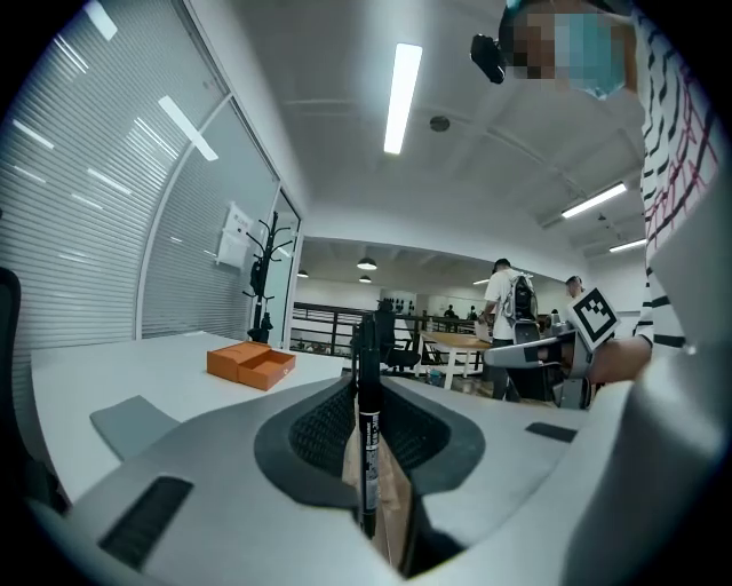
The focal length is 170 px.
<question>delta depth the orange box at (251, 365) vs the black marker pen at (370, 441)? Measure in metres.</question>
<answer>0.47 m</answer>
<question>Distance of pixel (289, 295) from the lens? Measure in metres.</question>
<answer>2.54 m</answer>
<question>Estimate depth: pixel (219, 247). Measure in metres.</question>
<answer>1.04 m</answer>
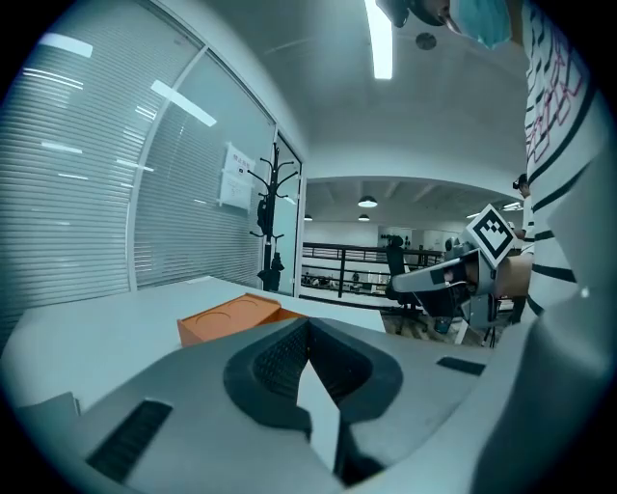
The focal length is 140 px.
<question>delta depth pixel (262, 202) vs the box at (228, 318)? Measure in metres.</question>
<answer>0.77 m</answer>
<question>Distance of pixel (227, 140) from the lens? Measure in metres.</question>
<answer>0.87 m</answer>
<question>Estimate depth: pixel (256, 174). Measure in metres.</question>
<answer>1.24 m</answer>
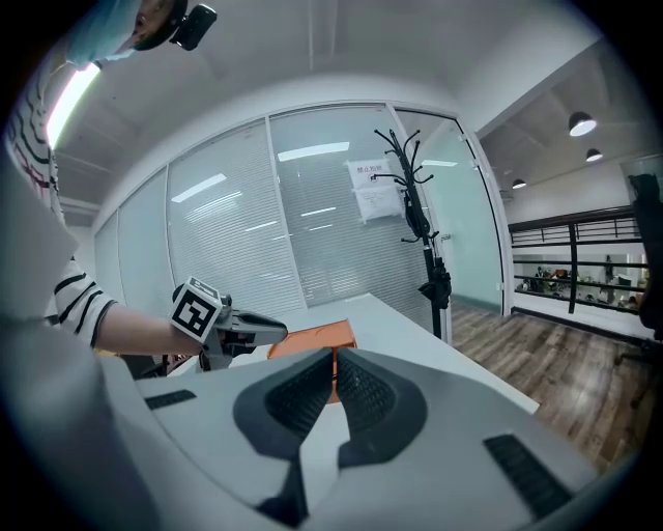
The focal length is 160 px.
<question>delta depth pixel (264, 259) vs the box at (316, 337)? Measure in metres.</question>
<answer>0.59 m</answer>
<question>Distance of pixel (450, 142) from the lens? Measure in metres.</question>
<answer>1.18 m</answer>
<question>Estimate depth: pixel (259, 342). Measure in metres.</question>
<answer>0.24 m</answer>
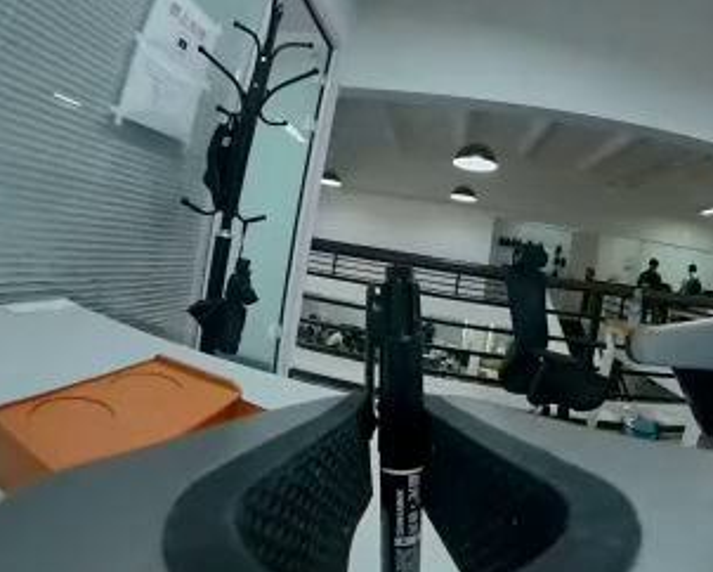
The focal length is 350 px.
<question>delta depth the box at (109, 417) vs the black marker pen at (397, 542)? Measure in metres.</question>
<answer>0.22 m</answer>
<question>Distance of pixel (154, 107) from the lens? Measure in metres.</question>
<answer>0.94 m</answer>
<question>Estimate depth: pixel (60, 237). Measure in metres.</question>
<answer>0.78 m</answer>
